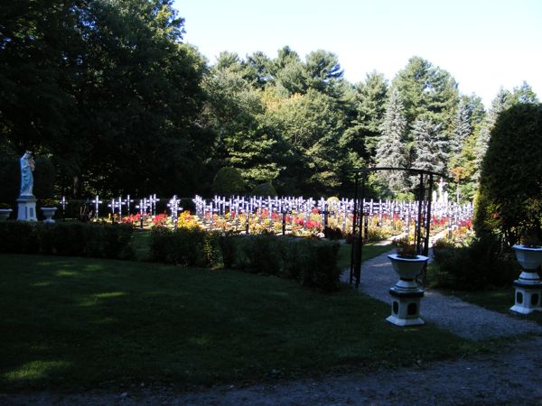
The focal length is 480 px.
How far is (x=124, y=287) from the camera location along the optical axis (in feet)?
25.9

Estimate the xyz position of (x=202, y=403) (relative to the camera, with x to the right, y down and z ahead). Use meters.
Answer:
(-0.57, 1.67, 4.01)

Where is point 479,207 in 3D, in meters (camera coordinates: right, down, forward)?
(4.63, 0.11, 10.76)

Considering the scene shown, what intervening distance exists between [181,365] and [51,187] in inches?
710

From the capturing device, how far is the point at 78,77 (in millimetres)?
26109

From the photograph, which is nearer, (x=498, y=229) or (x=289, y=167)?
(x=498, y=229)

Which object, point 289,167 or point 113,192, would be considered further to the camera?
point 289,167

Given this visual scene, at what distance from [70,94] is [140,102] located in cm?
409

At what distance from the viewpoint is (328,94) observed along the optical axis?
4966 centimetres

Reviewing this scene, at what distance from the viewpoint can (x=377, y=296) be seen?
27.5 ft

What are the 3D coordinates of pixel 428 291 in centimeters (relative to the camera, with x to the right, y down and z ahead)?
(295, 166, 905)

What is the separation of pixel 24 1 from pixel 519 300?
22.6 metres

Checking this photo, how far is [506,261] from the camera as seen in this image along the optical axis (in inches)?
381

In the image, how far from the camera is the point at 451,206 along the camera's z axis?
20.5 m

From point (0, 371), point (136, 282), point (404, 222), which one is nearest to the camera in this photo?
point (0, 371)

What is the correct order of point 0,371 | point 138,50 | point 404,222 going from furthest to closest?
point 138,50 > point 404,222 > point 0,371

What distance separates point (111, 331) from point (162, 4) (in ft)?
108

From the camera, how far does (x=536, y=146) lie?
32.3 feet

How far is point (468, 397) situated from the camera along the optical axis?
424 cm

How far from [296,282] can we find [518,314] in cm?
368

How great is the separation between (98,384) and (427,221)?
6495 millimetres

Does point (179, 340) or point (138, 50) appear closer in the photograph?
point (179, 340)

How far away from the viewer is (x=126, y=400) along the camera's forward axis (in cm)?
405
